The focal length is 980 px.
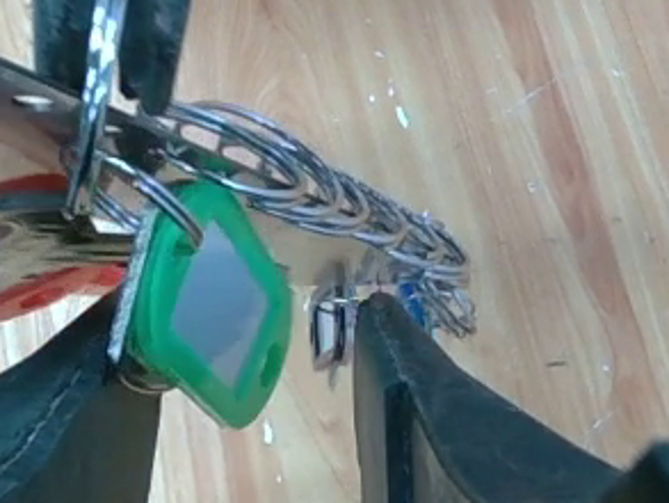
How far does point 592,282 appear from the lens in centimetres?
35.6

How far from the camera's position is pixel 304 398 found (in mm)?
345

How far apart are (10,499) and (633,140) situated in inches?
12.86

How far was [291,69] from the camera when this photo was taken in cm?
37.2

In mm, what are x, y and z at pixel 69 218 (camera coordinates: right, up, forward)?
(-28, 4, 104)

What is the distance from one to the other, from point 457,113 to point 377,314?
24.9 cm

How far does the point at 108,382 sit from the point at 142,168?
1.06 inches

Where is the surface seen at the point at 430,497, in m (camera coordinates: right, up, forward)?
(0.007, -0.019, 0.078)

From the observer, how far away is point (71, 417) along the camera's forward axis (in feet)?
0.32

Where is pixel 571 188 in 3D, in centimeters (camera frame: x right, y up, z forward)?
(8.7, 2.4, 36.3)

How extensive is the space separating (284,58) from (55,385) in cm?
28.3

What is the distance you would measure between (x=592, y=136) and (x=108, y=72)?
305 millimetres

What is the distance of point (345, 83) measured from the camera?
0.37m

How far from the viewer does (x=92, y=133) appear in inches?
3.58

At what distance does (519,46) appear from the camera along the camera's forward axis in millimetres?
375

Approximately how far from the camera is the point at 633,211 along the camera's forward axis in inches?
14.24

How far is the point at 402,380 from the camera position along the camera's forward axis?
4.06 inches
